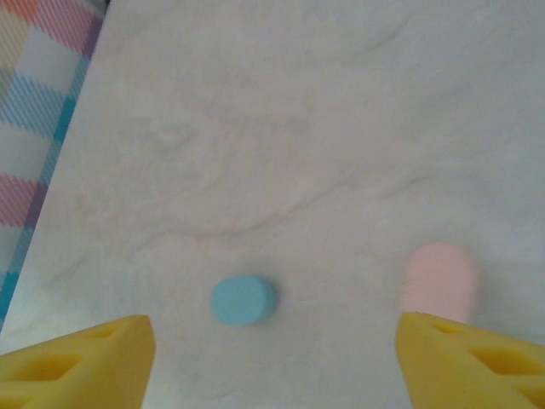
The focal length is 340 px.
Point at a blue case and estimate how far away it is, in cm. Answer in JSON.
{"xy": [243, 299], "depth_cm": 28.3}
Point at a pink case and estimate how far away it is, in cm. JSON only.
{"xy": [440, 281], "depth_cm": 20.7}
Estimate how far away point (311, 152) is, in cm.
30.7
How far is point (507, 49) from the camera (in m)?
0.238
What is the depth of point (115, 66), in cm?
53.5
